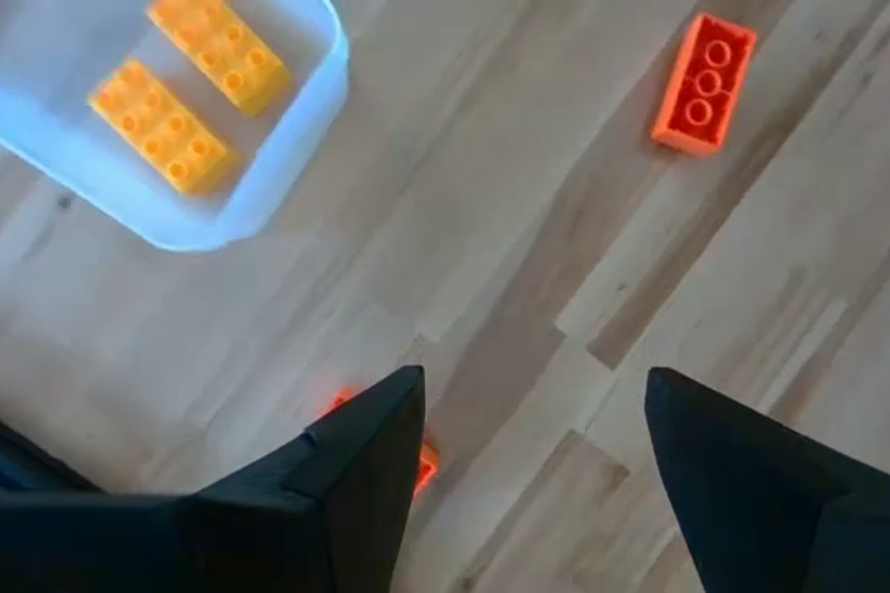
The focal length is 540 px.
Query: Moving forward 0.1 meters along where it's aimed, does the hand stay short of the yellow studded block at x=135, y=104?
Result: Yes.
Query: How far do I need to slide sideways to line up with the yellow studded block at x=135, y=104, in metres?
Result: The lateral move that lines the hand up with the yellow studded block at x=135, y=104 is 0.190 meters left.
Query: Estimate how far the orange block at x=702, y=89 sits to the left or right of the gripper tips. (in metres)
Result: Taken left-right from the claw, the orange block at x=702, y=89 is located 0.101 meters right.
Query: Compute the distance along the gripper's forward axis from the finger tips to the orange block at x=702, y=89. (in metres)
Result: The forward offset of the orange block at x=702, y=89 from the gripper's fingertips along the tool axis is 0.212 meters.
